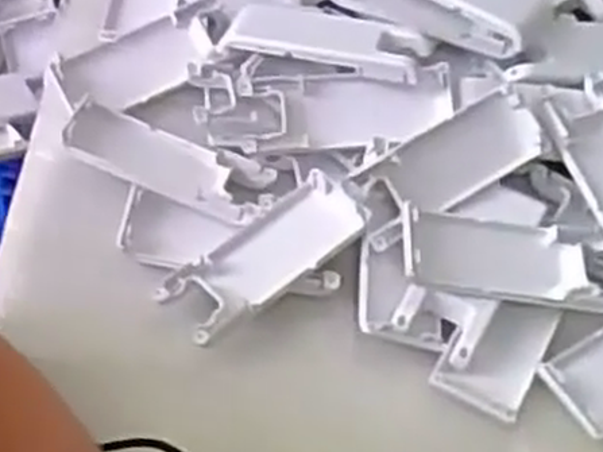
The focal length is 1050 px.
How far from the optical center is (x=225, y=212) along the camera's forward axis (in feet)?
1.643

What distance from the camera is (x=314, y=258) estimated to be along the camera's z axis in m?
0.479

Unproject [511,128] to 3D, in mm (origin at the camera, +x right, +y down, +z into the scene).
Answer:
(100, -47, 519)

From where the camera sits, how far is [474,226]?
1.636 feet

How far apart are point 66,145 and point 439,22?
203 millimetres

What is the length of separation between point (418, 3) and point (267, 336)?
0.199m

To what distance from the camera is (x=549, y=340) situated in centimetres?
48.9

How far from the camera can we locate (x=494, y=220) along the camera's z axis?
0.504m

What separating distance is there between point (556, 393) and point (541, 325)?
3.3 centimetres

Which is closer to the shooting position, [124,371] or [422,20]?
[124,371]

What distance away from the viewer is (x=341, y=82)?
527 mm

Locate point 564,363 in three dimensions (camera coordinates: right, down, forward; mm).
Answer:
(115, 60, 482)

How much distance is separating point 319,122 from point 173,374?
15.5 cm

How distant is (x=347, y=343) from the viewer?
47.5 cm

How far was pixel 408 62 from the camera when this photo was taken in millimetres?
520

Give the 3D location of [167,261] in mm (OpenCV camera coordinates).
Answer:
(-62, 16, 484)

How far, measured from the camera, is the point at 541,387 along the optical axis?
0.474m

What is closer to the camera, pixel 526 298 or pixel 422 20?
pixel 526 298

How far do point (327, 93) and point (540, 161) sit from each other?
0.368 ft

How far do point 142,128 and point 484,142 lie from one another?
168 mm

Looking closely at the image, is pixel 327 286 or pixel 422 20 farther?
pixel 422 20
